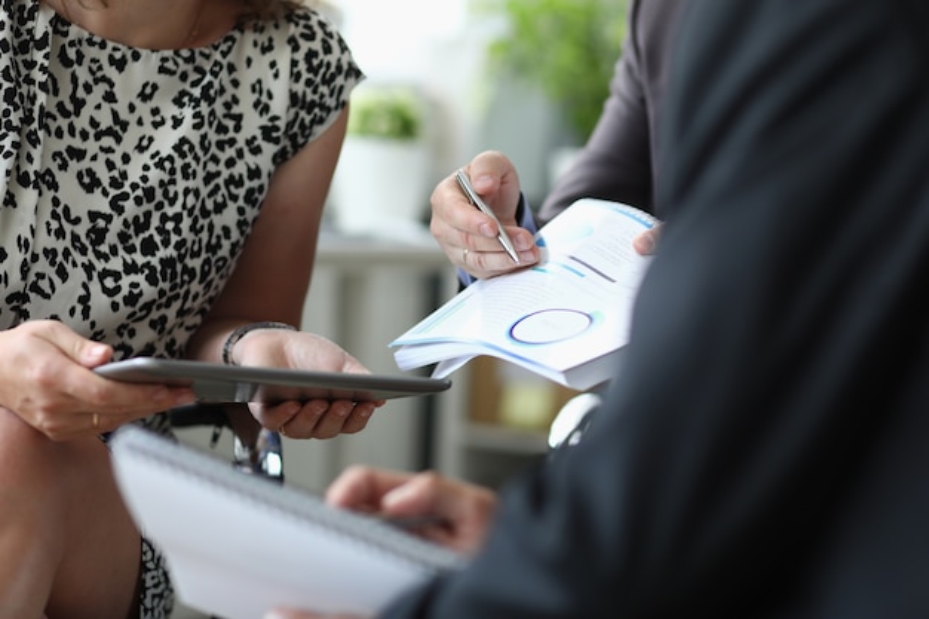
Depth of the white document near (545, 303) from the viewer? [m] Maybe 1.38 m.
How far is the silver bracelet from where the picture was taken? [m] Depth: 1.55 m.
Along the viewing direction, how far away is the tablet computer? [m] It's 1.18 m away.
How far back from the lens is point (186, 100)? [m] Roughly 1.58 m.
